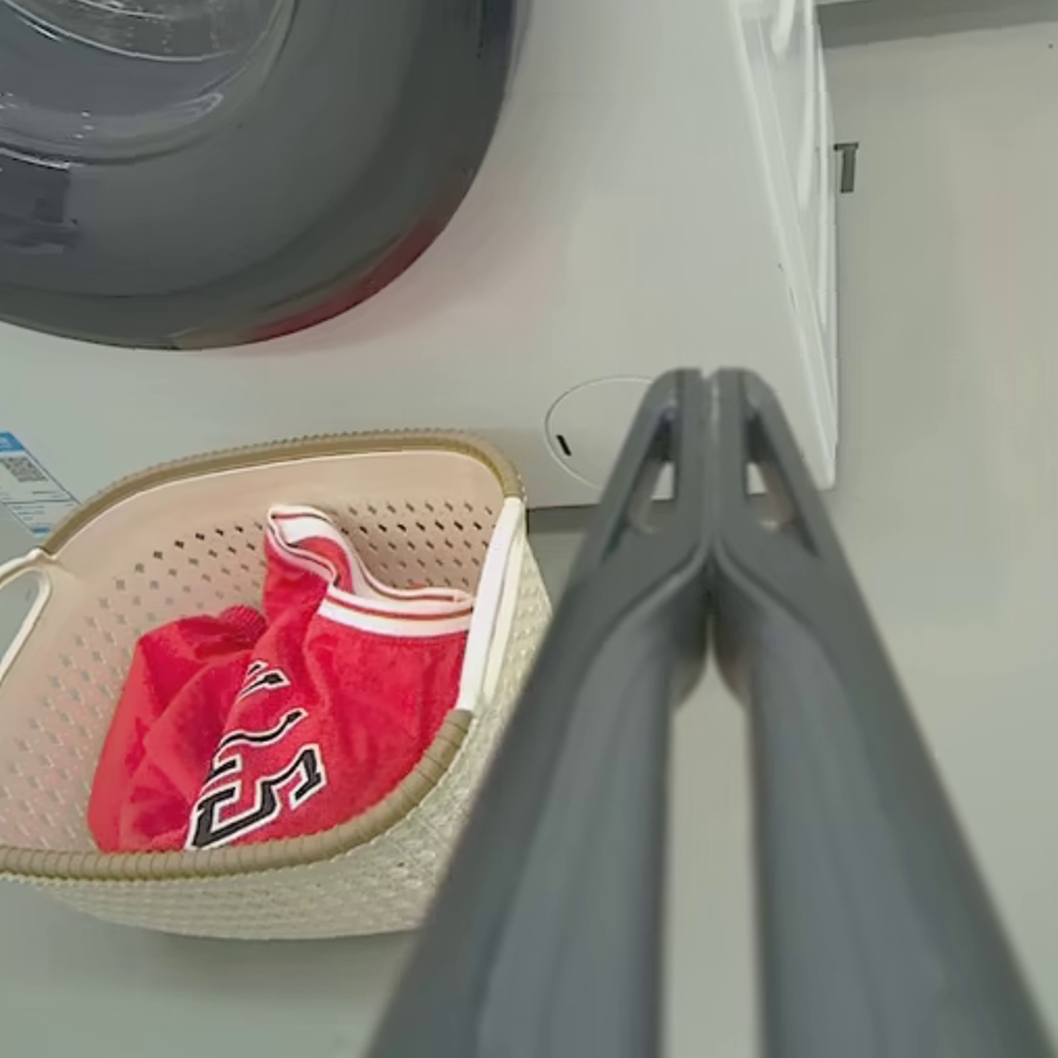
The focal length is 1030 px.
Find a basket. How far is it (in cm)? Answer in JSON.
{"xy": [144, 561], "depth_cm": 58.6}
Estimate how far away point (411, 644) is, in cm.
52.2
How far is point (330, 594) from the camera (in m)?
0.54
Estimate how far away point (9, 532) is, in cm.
82.1
